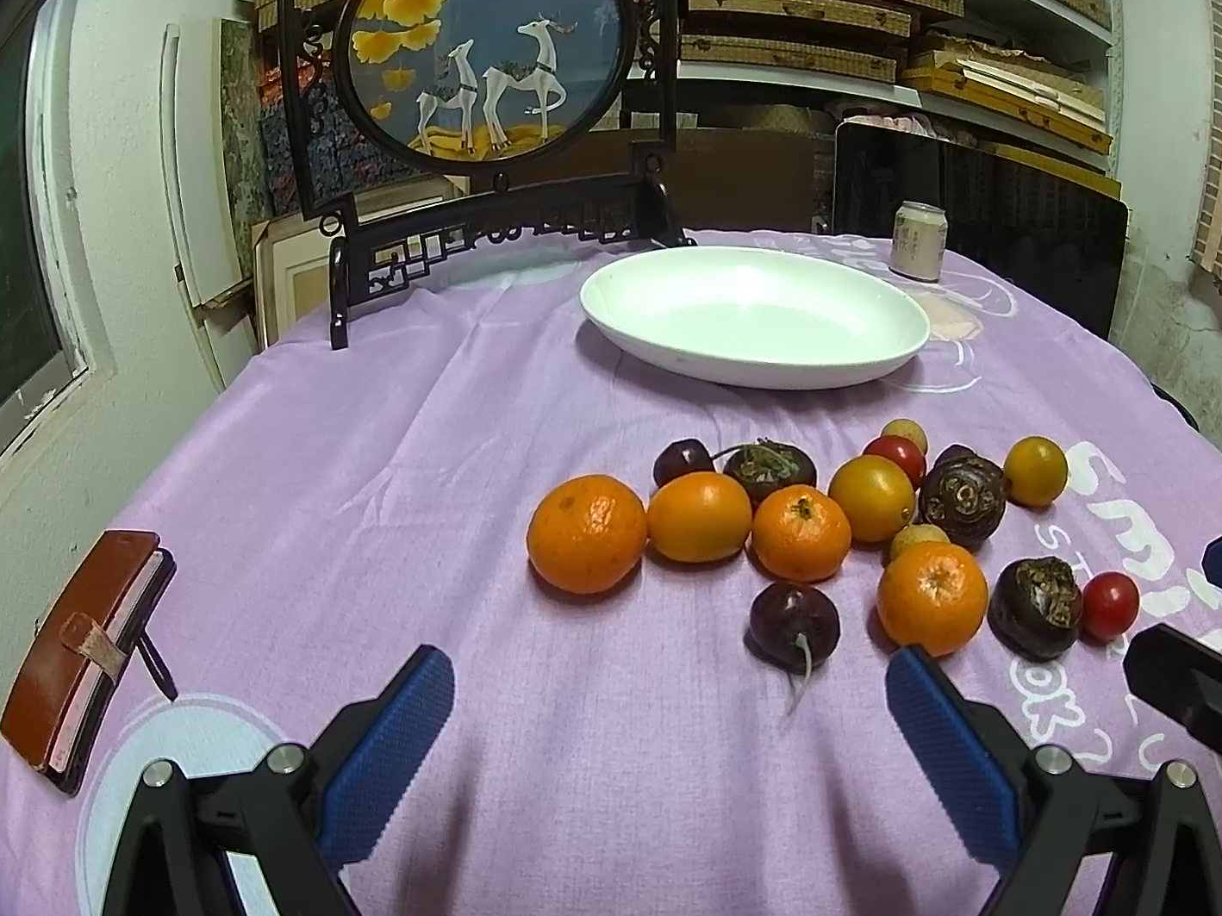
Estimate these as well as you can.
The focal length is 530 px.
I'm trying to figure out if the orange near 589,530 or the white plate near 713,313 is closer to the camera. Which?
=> Between the white plate near 713,313 and the orange near 589,530, the nearer to the camera turns out to be the orange.
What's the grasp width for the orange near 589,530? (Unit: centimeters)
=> The orange near 589,530 is approximately 4.5 cm in width.
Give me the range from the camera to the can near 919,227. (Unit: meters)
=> The distance from the camera to the can near 919,227 is 0.500 m.
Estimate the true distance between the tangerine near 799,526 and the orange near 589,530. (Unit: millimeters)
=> A string stretched from the tangerine near 799,526 to the orange near 589,530 would measure 75 mm.
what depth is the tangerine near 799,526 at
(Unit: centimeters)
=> The tangerine near 799,526 lies at roughly 18.9 cm from the camera.
